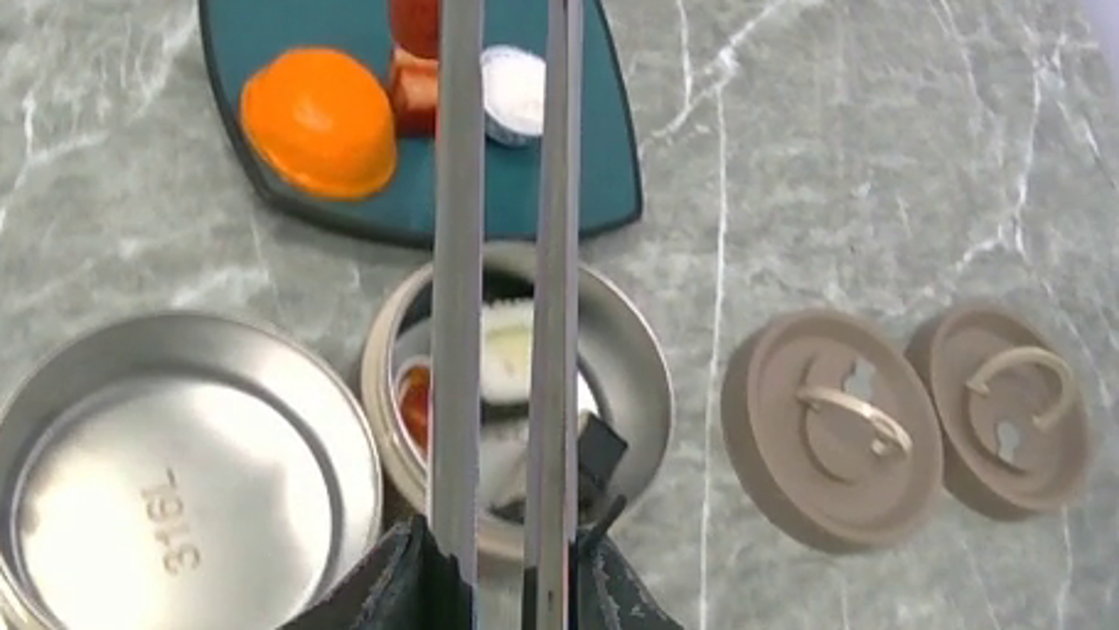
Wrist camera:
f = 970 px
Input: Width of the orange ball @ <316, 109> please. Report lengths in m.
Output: Close to 0.059 meters.
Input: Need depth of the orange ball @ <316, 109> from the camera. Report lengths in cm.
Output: Maybe 35.0 centimeters.
